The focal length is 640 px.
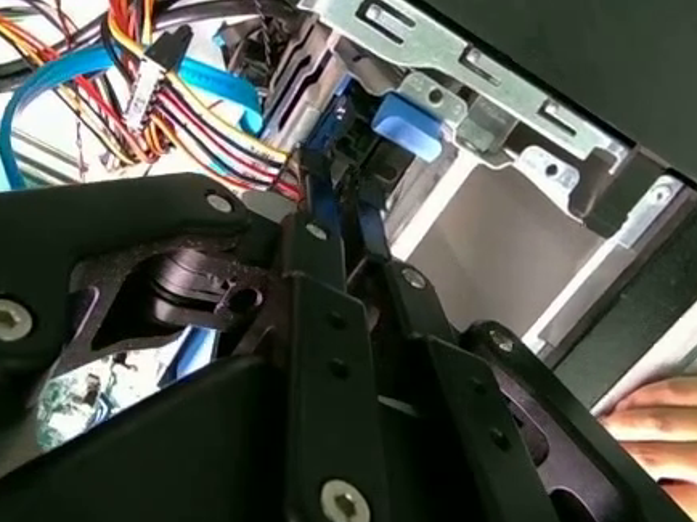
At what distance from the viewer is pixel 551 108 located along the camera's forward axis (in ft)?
0.471

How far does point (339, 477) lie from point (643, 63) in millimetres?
113

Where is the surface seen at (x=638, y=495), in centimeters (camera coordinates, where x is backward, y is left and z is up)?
(-9.6, -4.2, -3.4)

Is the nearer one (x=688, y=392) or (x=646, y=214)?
(x=646, y=214)

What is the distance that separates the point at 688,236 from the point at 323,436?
12.2 cm

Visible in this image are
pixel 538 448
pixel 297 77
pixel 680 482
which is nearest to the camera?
pixel 538 448

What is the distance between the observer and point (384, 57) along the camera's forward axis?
13.4 centimetres

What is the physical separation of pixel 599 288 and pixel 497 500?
0.104 metres

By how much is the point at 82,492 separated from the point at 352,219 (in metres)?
0.093

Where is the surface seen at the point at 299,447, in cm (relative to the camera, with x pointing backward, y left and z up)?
(-6.9, 0.5, -2.0)

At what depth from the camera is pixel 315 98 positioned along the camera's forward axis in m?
0.167

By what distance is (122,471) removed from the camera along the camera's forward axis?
64mm

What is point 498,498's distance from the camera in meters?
0.077

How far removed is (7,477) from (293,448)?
0.028 m

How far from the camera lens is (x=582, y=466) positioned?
0.103m

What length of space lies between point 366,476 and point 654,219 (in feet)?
0.398

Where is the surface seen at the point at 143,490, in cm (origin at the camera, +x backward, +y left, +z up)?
(-6.3, 2.1, -2.3)

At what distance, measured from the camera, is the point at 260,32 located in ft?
0.841

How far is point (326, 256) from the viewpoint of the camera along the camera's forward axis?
113mm

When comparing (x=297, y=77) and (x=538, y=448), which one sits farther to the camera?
(x=297, y=77)

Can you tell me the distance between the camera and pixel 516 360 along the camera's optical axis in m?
0.119

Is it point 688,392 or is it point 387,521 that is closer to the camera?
point 387,521

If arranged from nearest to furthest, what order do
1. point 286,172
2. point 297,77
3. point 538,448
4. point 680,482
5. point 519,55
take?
point 538,448 → point 519,55 → point 286,172 → point 297,77 → point 680,482
